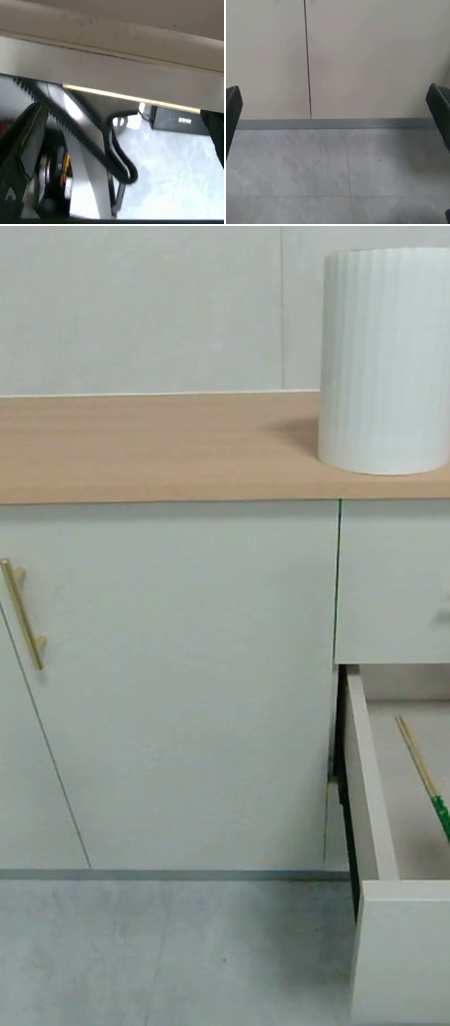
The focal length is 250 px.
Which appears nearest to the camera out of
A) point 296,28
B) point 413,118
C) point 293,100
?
point 296,28

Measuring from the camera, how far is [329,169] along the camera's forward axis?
91.2 cm

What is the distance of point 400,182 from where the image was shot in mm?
887

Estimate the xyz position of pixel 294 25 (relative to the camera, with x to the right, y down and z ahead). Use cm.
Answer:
(-11.5, -23.0, 65.0)

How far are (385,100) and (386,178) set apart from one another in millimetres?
271

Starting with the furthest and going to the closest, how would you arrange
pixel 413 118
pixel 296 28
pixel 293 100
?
pixel 413 118, pixel 293 100, pixel 296 28

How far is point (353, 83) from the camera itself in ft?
2.660

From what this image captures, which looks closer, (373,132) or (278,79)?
(278,79)

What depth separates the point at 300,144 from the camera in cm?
98.8

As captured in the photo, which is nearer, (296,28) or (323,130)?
(296,28)

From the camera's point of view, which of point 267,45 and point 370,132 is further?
point 370,132

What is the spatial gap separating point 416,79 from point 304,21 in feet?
1.315

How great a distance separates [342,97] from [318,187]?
0.316 m

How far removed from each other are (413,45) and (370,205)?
0.514 metres

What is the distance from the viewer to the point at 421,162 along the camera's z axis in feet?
3.102

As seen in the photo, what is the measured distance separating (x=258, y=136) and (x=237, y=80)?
0.311 meters

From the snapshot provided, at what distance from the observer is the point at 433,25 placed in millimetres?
682

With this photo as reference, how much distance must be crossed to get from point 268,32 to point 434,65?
501 millimetres

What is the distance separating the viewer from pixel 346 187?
0.865m

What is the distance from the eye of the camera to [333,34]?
680 millimetres

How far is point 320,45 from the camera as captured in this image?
0.703 meters

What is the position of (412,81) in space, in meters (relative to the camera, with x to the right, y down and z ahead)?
(0.237, -0.098, 0.821)

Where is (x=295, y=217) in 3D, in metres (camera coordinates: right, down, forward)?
(-0.133, 0.331, 0.787)
